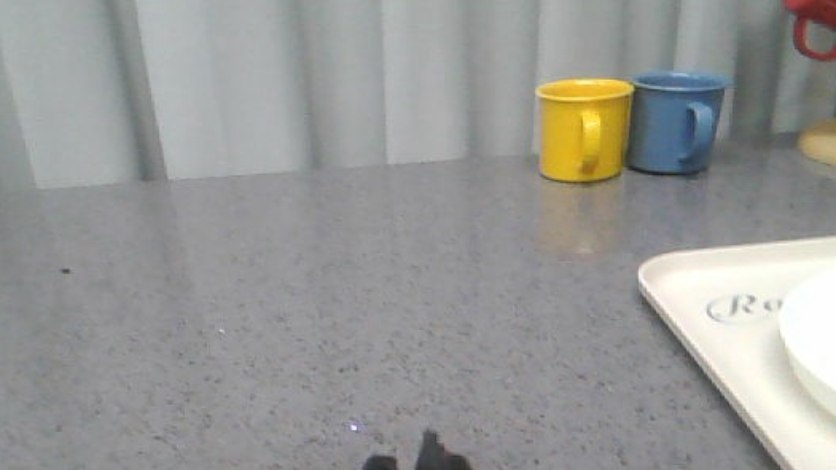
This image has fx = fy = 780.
Query: Depth to the tray, please.
Result: Approximately 41.8 centimetres
Query: Give the depth of the yellow mug near column 586, row 112 relative to the camera.
Result: Approximately 59.2 centimetres
Query: Does the width of the yellow mug near column 586, row 112 exceed 3.2 centimetres? Answer yes or no.
Result: Yes
Query: Does the blue mug near column 675, row 109 fit in 10 centimetres of space side to side? Answer yes or no.
Result: Yes
